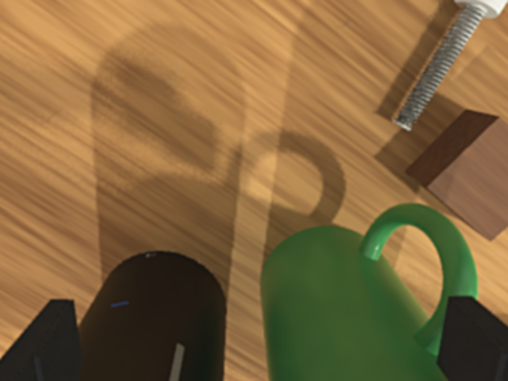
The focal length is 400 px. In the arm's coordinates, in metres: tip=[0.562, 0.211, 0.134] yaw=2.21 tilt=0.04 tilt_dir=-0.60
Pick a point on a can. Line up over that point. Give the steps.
Can: pixel (150, 354)
Going straight down, the gripper lands at: (249, 202)
Offset right in the picture ≈ -0.038 m
Offset up in the picture ≈ -0.028 m
Picture right, in the arm's axes = (cos(yaw), sin(yaw)) = (cos(2.21), sin(2.21)) = (-0.597, 0.803)
Picture up, in the arm's axes = (-sin(yaw), cos(yaw)) = (-0.803, -0.597)
Move = offset right * picture right + offset up * picture up = -0.038 * (-0.597, 0.803) + (-0.028) * (-0.803, -0.597) = (0.045, -0.014) m
Target = tip + move = (0.562, 0.211) + (0.045, -0.014) = (0.607, 0.197) m
Length of the move = sqrt(0.045^2 + (-0.014)^2) = 0.047 m
Already lined up (within 0.02 m)? 0.047 >= 0.02, so no
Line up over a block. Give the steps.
Block: pixel (483, 172)
Going straight down, the gripper lands at: (249, 202)
Offset right in the picture ≈ 0.104 m
Offset up in the picture ≈ 0.025 m
Picture right, in the arm's axes = (cos(yaw), sin(yaw)) = (cos(2.21), sin(2.21)) = (-0.597, 0.803)
Picture up, in the arm's axes = (-sin(yaw), cos(yaw)) = (-0.803, -0.597)
Move = offset right * picture right + offset up * picture up = 0.104 * (-0.597, 0.803) + 0.025 * (-0.803, -0.597) = (-0.082, 0.069) m
Target = tip + move = (0.562, 0.211) + (-0.082, 0.069) = (0.480, 0.280) m
Length of the move = sqrt((-0.082)^2 + 0.069^2) = 0.107 m
Already lined up (within 0.02 m)? 0.107 >= 0.02, so no
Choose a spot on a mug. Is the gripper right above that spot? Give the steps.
Mug: pixel (362, 334)
Going straight down, the gripper lands at: (249, 202)
Offset right in the picture ≈ 0.036 m
Offset up in the picture ≈ -0.014 m
Picture right, in the arm's axes = (cos(yaw), sin(yaw)) = (cos(2.21), sin(2.21)) = (-0.597, 0.803)
Picture up, in the arm's axes = (-sin(yaw), cos(yaw)) = (-0.803, -0.597)
Move = offset right * picture right + offset up * picture up = 0.036 * (-0.597, 0.803) + (-0.014) * (-0.803, -0.597) = (-0.010, 0.037) m
Target = tip + move = (0.562, 0.211) + (-0.010, 0.037) = (0.552, 0.248) m
Length of the move = sqrt((-0.010)^2 + 0.037^2) = 0.038 m
Lined up (within 0.02 m)? 0.038 >= 0.02, so no
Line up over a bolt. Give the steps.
Bolt: pixel (473, 5)
Going straight down, the gripper lands at: (249, 202)
Offset right in the picture ≈ 0.095 m
Offset up in the picture ≈ 0.095 m
Picture right, in the arm's axes = (cos(yaw), sin(yaw)) = (cos(2.21), sin(2.21)) = (-0.597, 0.803)
Picture up, in the arm's axes = (-sin(yaw), cos(yaw)) = (-0.803, -0.597)
Move = offset right * picture right + offset up * picture up = 0.095 * (-0.597, 0.803) + 0.095 * (-0.803, -0.597) = (-0.133, 0.020) m
Target = tip + move = (0.562, 0.211) + (-0.133, 0.020) = (0.429, 0.231) m
Length of the move = sqrt((-0.133)^2 + 0.020^2) = 0.134 m
Already lined up (within 0.02 m)? 0.134 >= 0.02, so no
